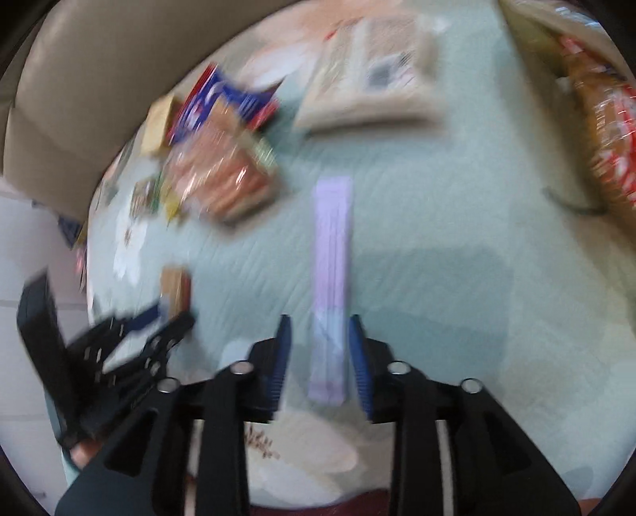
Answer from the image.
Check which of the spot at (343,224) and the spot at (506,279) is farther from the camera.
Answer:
It would be the spot at (343,224).
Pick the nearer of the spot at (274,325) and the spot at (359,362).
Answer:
The spot at (359,362) is in front.
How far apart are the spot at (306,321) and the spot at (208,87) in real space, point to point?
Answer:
~0.219 meters
